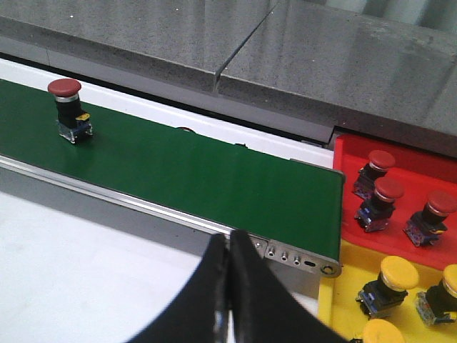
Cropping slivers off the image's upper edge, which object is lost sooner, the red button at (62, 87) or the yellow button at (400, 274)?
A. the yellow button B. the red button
B
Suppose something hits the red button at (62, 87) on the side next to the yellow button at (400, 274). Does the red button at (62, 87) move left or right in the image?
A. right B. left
B
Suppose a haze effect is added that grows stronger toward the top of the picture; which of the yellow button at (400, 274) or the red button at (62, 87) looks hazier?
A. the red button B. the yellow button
A
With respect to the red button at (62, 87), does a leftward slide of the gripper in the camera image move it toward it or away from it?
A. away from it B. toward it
B
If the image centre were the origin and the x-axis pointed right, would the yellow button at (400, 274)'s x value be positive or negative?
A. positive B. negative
A
